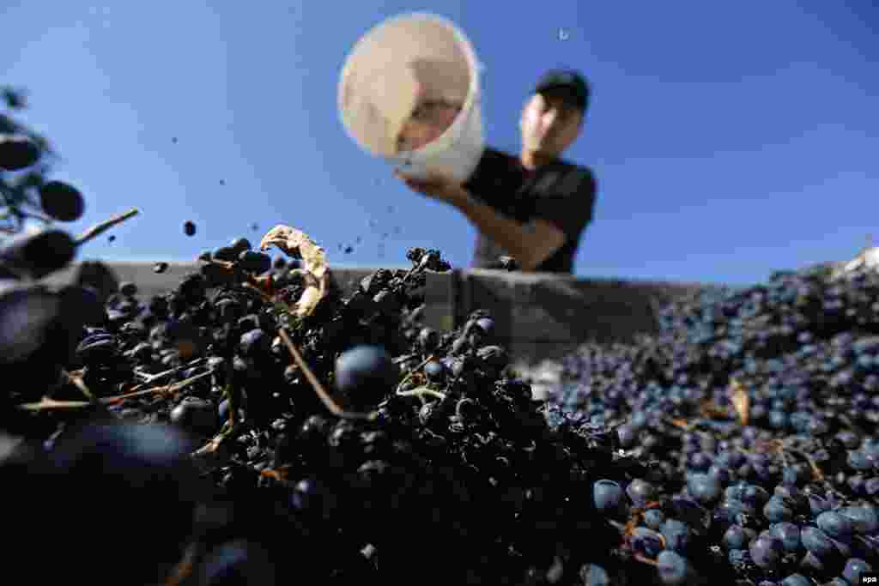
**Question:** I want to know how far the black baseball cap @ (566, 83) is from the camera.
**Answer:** approximately 1.89 m

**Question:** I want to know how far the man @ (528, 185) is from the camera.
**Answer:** approximately 1.75 m

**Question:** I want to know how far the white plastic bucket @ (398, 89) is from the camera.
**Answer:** approximately 1.35 m

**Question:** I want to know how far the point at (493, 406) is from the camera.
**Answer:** approximately 0.43 m

